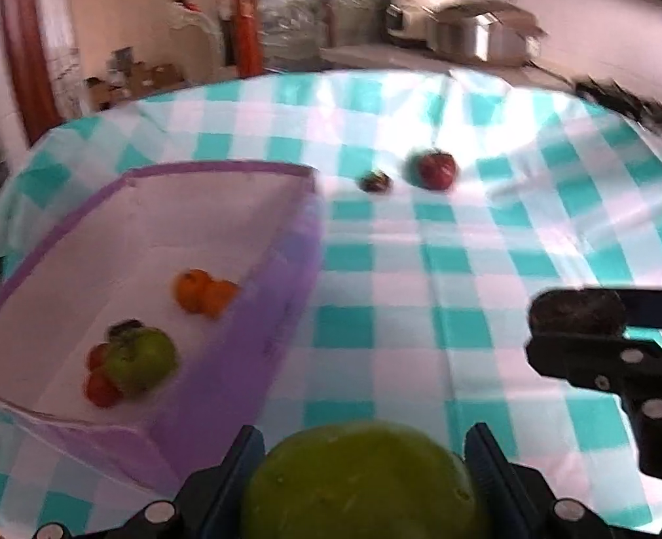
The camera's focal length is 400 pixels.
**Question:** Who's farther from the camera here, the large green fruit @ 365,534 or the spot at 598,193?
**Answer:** The spot at 598,193

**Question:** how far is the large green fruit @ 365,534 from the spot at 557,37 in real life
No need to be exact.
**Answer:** 149 cm

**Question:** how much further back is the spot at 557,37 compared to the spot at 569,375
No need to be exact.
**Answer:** 93 cm

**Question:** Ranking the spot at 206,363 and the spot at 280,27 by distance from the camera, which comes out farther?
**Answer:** The spot at 280,27

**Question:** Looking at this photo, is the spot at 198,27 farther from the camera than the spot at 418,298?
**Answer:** Yes

